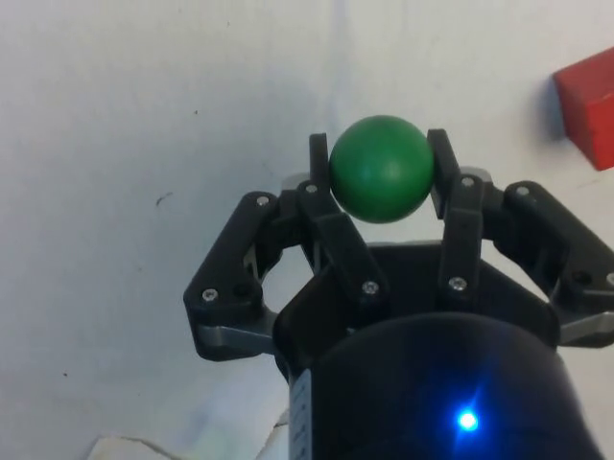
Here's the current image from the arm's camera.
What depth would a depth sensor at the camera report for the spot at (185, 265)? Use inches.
17.8 inches
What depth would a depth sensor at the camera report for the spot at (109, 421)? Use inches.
22.2 inches
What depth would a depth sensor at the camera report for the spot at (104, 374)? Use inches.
20.7 inches
